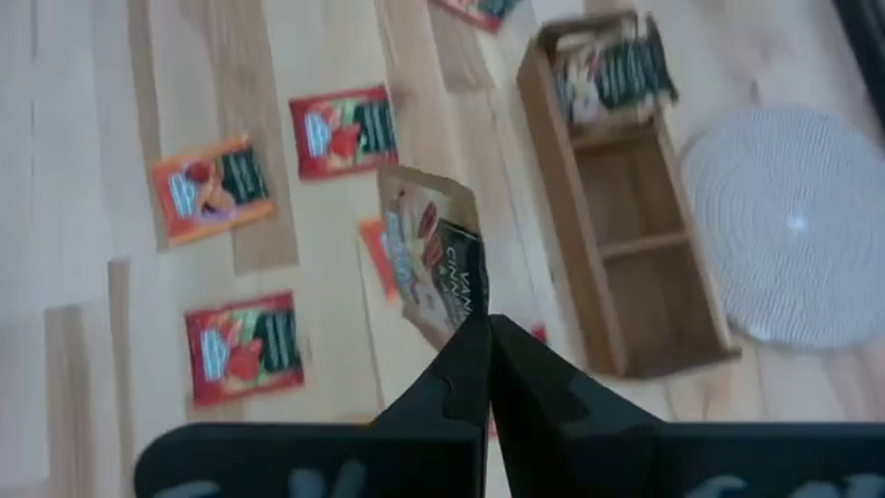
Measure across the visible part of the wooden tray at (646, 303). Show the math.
True span ~ 8.5 cm
Edge pixels: (553, 215), (677, 181)
Span in the image = sqrt((677 - 553)**2 + (215 - 181)**2) = 129 px
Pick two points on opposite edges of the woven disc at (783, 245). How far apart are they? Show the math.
True span ~ 19.0 cm
Edge pixels: (783, 108), (783, 343)
Span in the image = 343 - 108 = 235 px
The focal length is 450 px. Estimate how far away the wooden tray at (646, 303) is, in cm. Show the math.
Distance from the camera = focal length * true span / span in the image = 450 * 8.5 / 129 = 29.7 cm
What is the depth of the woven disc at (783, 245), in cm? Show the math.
Distance from the camera = focal length * true span / span in the image = 450 * 19.0 / 235 = 36.4 cm
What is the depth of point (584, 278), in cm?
30.3
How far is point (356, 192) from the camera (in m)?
0.335
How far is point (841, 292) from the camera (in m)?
0.336
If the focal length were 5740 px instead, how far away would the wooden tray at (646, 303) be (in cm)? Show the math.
Distance from the camera = focal length * true span / span in the image = 5740 * 8.5 / 129 = 378.2 cm
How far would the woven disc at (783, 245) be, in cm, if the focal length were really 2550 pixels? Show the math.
Distance from the camera = focal length * true span / span in the image = 2550 * 19.0 / 235 = 206.2 cm
